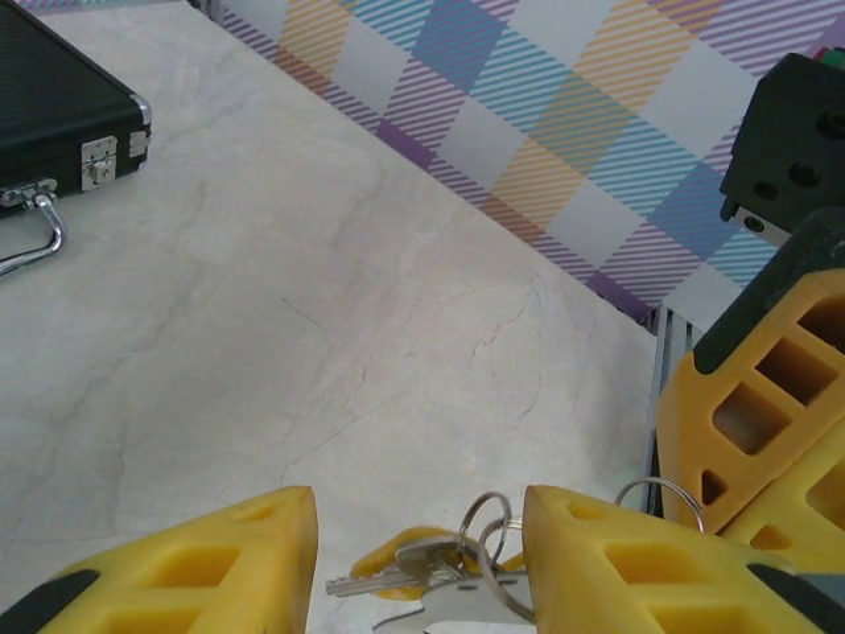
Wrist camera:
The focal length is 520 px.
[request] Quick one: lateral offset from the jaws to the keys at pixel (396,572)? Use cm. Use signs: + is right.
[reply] -0.5
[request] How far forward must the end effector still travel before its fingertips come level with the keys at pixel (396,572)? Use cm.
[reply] 1.5
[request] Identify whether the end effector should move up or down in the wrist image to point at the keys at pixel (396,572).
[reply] down
